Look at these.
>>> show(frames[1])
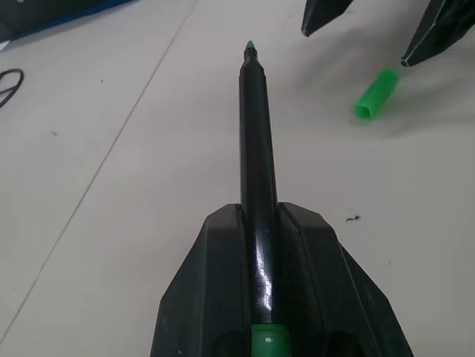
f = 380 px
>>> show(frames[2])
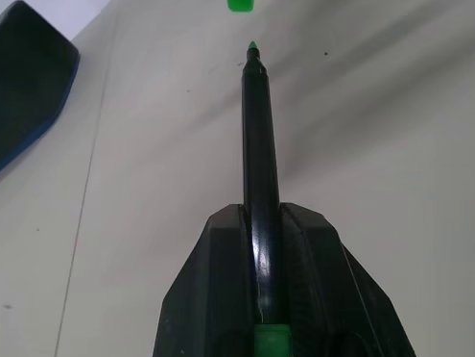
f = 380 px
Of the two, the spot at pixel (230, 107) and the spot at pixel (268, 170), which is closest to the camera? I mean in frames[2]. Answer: the spot at pixel (268, 170)
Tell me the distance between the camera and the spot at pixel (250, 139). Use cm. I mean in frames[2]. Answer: 10.7 centimetres
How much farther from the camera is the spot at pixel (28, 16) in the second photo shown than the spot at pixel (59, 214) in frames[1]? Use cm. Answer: 26.0 centimetres
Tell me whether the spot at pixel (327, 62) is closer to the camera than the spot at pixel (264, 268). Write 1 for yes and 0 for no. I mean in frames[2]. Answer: 0
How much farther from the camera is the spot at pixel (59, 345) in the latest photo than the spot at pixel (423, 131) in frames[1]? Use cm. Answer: 4.6 centimetres
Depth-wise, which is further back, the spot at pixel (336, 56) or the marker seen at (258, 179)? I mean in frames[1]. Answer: the spot at pixel (336, 56)
